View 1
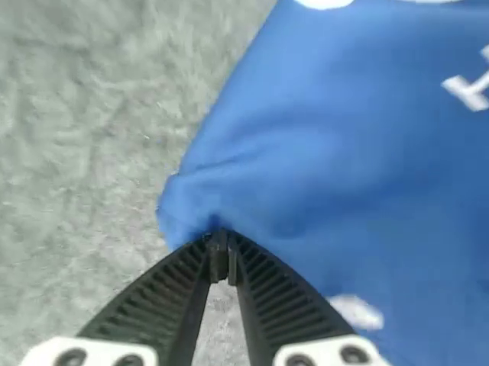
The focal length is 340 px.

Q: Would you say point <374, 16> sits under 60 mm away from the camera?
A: no
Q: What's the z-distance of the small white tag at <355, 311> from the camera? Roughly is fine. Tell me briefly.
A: Maybe 145 mm.
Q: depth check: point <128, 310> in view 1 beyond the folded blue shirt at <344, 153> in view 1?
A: no
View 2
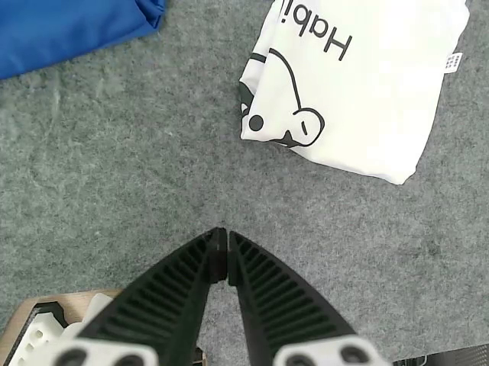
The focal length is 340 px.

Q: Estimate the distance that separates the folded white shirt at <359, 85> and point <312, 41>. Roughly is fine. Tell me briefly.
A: I'd say 45 mm.
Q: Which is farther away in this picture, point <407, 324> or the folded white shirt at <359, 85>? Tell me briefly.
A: The farther one is point <407, 324>.
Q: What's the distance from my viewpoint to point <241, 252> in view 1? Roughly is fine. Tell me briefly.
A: Close to 124 mm.
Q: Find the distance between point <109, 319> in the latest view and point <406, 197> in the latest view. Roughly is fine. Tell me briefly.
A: Estimated: 275 mm.
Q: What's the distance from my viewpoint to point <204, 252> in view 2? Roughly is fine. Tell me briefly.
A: 123 mm, roughly.
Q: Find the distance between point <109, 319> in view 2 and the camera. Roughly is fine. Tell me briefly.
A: It's roughly 81 mm from the lens.
